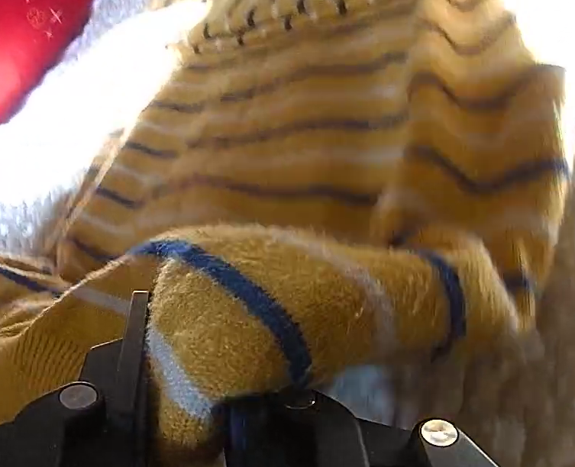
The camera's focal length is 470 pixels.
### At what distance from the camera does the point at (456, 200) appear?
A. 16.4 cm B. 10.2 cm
A.

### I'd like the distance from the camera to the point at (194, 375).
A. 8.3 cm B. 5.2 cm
A.

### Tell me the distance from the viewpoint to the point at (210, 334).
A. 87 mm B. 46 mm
A.

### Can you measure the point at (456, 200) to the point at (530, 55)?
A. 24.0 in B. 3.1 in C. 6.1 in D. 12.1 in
B.

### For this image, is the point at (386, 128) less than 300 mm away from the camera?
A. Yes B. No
A.

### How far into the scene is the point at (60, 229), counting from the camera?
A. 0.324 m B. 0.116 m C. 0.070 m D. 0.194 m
A.

